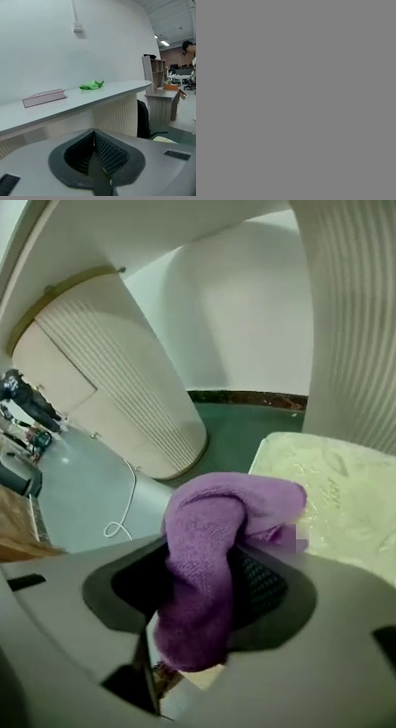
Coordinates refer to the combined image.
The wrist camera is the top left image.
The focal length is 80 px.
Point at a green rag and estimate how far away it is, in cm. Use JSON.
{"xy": [92, 84], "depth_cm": 40.8}
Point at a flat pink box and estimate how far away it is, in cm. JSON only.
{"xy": [44, 98], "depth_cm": 25.9}
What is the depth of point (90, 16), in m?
0.68
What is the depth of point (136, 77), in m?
1.01
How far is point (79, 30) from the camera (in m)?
0.63
